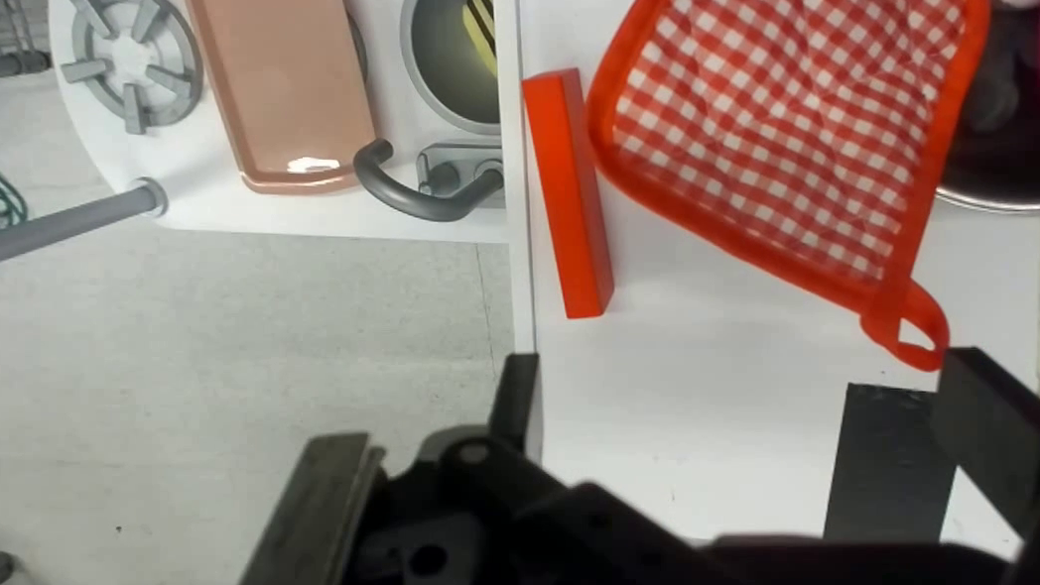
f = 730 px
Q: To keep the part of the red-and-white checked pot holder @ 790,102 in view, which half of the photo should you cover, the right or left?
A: left
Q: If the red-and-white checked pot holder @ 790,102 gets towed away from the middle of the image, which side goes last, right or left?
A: left
